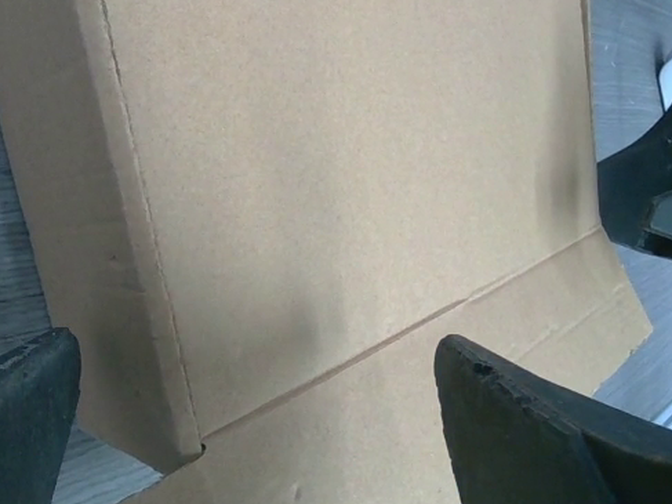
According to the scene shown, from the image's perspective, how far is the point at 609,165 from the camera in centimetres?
34.6

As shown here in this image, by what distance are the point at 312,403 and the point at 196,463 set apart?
1.50 inches

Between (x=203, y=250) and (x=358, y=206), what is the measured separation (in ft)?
0.188

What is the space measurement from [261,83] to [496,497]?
108mm

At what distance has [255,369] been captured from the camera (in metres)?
0.149

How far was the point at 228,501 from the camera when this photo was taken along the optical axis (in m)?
0.139

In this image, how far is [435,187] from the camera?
209 mm

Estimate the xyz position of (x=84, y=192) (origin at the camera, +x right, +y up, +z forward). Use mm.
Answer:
(-59, 14, 134)

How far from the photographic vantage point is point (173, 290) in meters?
0.132

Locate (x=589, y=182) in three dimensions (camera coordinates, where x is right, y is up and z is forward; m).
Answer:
(0.122, 0.033, 0.308)

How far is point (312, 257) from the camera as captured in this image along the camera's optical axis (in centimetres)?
16.5

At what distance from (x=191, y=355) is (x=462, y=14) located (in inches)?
6.28

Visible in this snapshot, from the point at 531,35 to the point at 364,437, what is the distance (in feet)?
0.604

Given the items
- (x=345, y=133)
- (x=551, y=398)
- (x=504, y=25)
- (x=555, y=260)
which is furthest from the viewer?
(x=555, y=260)

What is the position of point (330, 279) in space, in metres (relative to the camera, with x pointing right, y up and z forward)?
(-0.002, -0.008, 0.170)

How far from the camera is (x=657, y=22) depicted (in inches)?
23.22

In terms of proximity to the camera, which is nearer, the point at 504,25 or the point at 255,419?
the point at 255,419

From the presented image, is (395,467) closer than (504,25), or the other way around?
(395,467)

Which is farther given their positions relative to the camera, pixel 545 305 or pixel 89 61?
pixel 545 305

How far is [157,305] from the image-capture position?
12.9 cm

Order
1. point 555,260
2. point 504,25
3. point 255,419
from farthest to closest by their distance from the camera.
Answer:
point 555,260 > point 504,25 > point 255,419

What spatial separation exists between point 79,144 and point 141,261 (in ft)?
0.100

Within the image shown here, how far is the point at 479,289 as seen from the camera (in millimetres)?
230
